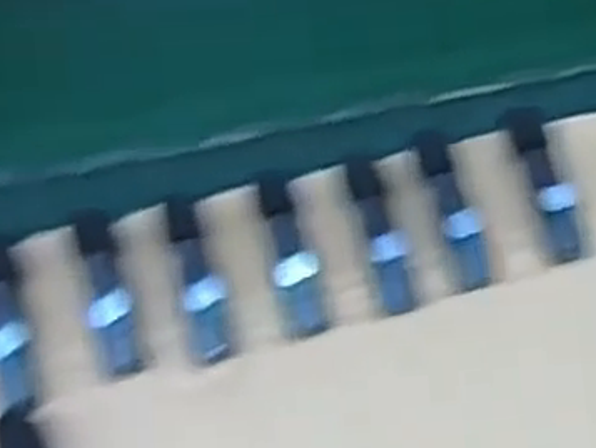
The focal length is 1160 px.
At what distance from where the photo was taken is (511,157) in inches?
17.51

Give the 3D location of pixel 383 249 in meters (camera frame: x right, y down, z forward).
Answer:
(0.031, 0.010, 0.426)

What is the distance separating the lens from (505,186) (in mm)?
440

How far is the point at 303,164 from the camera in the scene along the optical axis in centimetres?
44.7

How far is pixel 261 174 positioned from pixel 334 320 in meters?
0.06

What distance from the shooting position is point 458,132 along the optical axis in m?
0.45

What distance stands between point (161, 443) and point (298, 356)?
0.06 m

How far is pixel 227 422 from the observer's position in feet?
1.37

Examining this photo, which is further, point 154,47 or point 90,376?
point 154,47

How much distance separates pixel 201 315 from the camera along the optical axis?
0.42 m

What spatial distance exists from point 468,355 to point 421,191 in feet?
0.21

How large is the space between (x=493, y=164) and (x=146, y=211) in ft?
0.44

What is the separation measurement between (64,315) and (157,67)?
0.36m

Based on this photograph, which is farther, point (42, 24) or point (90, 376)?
point (42, 24)

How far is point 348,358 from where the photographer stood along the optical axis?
0.42 metres

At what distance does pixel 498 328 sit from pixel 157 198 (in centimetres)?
13.7

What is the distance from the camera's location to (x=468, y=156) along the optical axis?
1.463 feet

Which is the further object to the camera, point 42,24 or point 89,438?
point 42,24

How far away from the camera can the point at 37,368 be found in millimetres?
422

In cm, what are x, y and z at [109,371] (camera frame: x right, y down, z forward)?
(-6.6, 5.2, 41.6)

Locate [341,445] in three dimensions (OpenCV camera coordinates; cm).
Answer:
(1.6, 7.9, 41.7)
